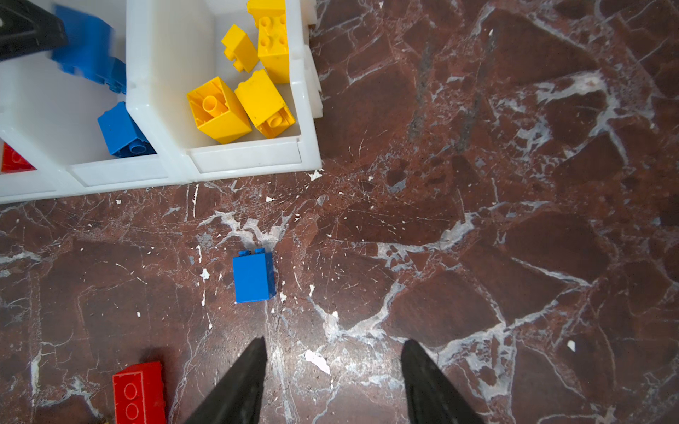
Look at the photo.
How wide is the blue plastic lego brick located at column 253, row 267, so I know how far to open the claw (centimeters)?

Best guess: 3.6 cm.

